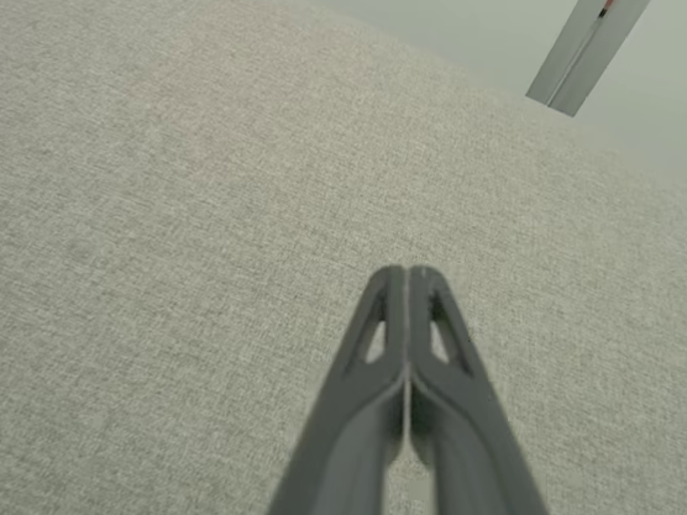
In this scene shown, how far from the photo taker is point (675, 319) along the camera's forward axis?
0.928 feet

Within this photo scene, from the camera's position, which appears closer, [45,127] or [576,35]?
[45,127]

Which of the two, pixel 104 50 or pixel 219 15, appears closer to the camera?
pixel 104 50

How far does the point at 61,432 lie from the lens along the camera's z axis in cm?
17.2

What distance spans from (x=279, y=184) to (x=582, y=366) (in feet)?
0.49

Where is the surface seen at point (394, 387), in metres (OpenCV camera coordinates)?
(0.007, 0.017, 0.077)

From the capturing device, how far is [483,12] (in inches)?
28.84

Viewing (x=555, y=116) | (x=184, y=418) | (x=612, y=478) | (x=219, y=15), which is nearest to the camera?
(x=184, y=418)

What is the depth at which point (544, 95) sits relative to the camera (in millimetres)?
779

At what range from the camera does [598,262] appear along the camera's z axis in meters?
0.30

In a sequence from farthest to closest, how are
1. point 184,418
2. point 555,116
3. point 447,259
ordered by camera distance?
1. point 555,116
2. point 447,259
3. point 184,418

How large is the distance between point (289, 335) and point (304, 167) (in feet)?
0.31

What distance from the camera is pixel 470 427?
7.0cm

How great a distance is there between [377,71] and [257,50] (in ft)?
0.25

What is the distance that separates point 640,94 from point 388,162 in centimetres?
59.9

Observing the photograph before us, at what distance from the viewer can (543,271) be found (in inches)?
10.95

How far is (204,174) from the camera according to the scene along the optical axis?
0.836 ft

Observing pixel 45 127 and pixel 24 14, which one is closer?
pixel 45 127

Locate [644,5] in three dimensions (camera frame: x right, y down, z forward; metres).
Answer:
(0.358, -0.301, 0.688)

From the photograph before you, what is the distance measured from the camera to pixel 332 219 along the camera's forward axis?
0.849 feet

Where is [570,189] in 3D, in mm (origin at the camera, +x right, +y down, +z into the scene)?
(133, -40, 344)

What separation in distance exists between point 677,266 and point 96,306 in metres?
0.29

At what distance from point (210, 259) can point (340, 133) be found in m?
0.12
